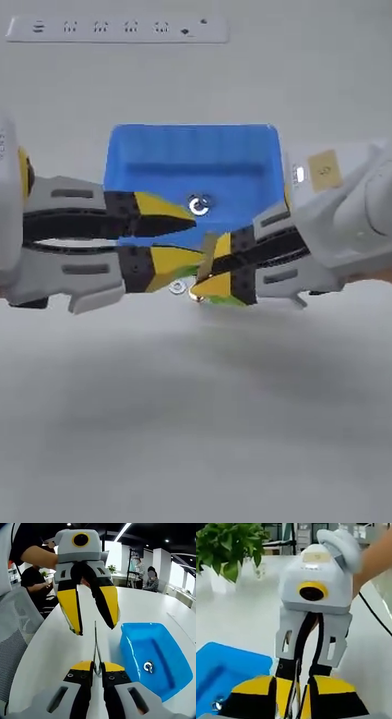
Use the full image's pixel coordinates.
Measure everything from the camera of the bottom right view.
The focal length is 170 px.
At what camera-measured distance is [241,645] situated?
1.128ft

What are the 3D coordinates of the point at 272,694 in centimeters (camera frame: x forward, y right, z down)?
(8.7, -1.2, 4.1)

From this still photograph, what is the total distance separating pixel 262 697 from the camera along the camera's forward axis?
0.08 m

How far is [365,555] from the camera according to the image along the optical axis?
0.23 m

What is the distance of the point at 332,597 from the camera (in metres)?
0.15

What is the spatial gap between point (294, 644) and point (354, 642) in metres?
0.21

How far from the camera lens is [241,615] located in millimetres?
465

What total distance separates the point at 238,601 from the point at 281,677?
1.459ft

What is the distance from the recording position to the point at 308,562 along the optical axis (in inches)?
5.52

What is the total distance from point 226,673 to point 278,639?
14.2 centimetres

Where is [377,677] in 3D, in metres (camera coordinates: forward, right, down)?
(0.251, 0.140, 0.100)

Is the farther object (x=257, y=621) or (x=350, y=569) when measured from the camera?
(x=257, y=621)

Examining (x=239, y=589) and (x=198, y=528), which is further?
(x=198, y=528)

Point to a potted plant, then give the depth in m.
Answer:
(229,544), 0.455 m

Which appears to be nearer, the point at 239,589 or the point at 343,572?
the point at 343,572

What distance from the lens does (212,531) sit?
0.50 m

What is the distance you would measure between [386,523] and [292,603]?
21.025 ft

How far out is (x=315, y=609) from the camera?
180 mm
